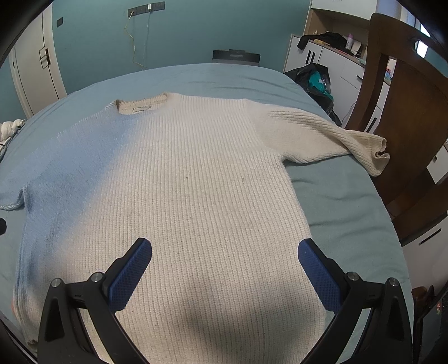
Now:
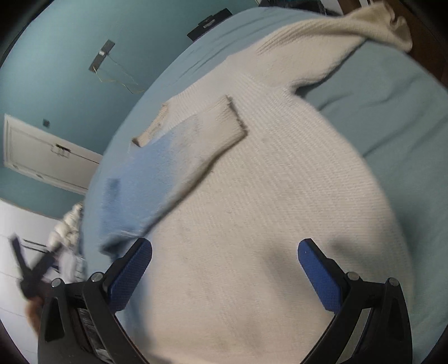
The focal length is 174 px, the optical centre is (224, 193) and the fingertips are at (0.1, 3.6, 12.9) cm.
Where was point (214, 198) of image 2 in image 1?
[181, 200]
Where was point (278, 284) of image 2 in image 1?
[219, 296]
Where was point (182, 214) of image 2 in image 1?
[139, 198]
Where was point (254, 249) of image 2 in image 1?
[204, 258]
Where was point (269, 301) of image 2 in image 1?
[205, 309]
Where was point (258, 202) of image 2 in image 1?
[221, 221]
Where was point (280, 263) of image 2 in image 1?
[225, 277]
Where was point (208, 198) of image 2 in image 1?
[174, 197]
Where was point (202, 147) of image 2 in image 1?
[186, 153]
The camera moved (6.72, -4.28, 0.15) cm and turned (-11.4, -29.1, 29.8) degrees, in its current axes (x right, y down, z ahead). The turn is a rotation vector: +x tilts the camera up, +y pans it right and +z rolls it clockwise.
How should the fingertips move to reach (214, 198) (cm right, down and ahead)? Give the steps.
Same point in image 1: (181, 200)
Lens distortion: small
Without the rotation = (181, 200) rotated by (11.4, 29.1, -29.8) degrees = (268, 163)
Disparity in x = 268 - 214 = 54 px
Pixels from centre = 268 - 224 = 44 px
Depth = (focal length × move right - pixels from centre × move ahead) / disparity = (174 × 6.72 - 44 × 0.15) / 54 = (1169.28 - 6.6) / 54 = 1162.68 / 54 = 21.5 cm
Right of the camera = (x - centre x) × depth / focal length = (214 - 224) × 21.5 / 174 = -1.2 cm
Down from the camera = (y - centre y) × depth / focal length = (198 - 193) × 21.5 / 174 = 0.6 cm
From the fingertips = (right, down, depth) - fingertips = (-1.2, 0.6, 21.5) - (0.1, 3.6, 12.9) = (-1.3, -3.0, 8.6) cm
Is that point where the fingertips would close? no
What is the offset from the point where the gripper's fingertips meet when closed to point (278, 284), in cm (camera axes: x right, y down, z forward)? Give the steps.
Same point in image 1: (219, 296)
Lens distortion: noticeable, but triangulation still works here
Without the rotation = (219, 296) rotated by (11.4, 29.1, -29.8) degrees = (358, 233)
Disparity in x = 358 - 278 = 80 px
Pixels from centre = 358 - 224 = 134 px
Depth = (focal length × move right - pixels from centre × move ahead) / disparity = (174 × 6.72 - 134 × 0.15) / 80 = (1169.28 - 20.1) / 80 = 1149.18 / 80 = 14.4 cm
Right of the camera ≈ 5.2 cm
Down from the camera ≈ 8.8 cm
From the fingertips = (right, down, depth) - fingertips = (5.2, 8.8, 14.4) - (0.1, 3.6, 12.9) = (5.1, 5.2, 1.5) cm
Is that point where the fingertips would close? no
